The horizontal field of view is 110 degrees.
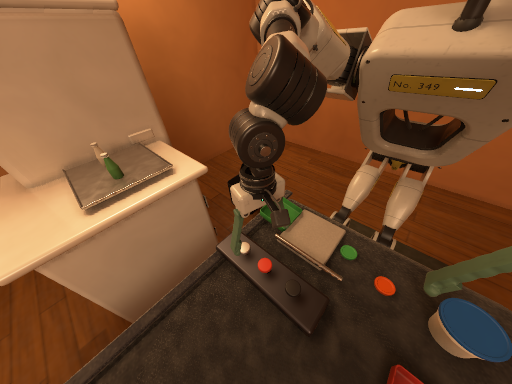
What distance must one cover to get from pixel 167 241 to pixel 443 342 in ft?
3.539

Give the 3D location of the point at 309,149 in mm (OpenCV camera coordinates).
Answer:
(783, -622, 2639)

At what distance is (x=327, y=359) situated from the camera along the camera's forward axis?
424 mm

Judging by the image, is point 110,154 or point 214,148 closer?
point 110,154

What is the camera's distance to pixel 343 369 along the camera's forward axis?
16.15 inches

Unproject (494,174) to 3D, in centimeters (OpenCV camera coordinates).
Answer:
(206.4, -15.1, 156.0)

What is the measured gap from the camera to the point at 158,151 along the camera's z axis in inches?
42.18

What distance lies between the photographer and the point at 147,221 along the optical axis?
845 millimetres

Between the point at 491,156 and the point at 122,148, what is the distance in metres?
2.807

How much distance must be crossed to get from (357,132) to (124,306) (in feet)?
8.455

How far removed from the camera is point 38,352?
1.041 meters

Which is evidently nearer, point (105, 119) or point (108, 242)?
point (108, 242)

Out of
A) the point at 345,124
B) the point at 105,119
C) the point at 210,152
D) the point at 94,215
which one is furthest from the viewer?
the point at 210,152

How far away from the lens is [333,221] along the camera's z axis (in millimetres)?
733

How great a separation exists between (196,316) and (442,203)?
7.508ft

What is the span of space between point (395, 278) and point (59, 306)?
195.1 centimetres

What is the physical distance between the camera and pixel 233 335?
469mm

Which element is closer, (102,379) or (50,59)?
(102,379)

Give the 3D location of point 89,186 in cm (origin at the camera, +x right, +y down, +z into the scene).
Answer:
(-73.8, -2.4, 79.9)

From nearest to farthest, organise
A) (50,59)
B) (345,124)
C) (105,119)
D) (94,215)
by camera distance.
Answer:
(94,215), (50,59), (105,119), (345,124)

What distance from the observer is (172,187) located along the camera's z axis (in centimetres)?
81.6

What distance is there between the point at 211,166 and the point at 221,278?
6.657 feet

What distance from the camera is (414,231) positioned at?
1.496 metres
